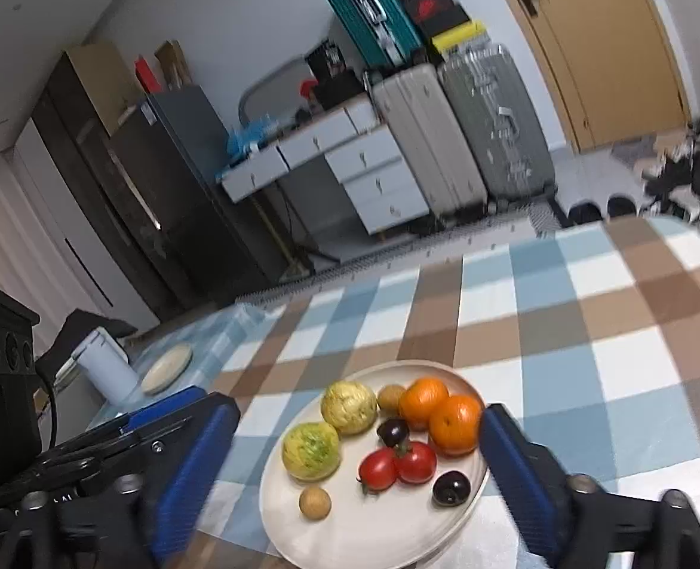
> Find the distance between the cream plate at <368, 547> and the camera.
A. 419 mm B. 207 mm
B
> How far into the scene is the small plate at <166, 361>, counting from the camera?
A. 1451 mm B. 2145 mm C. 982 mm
C
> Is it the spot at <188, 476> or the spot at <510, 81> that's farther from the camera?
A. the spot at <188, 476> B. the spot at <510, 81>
B
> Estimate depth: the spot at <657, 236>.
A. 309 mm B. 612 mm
A
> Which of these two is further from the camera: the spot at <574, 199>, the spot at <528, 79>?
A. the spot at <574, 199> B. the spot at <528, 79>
B
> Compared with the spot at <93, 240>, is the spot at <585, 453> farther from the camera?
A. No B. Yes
A
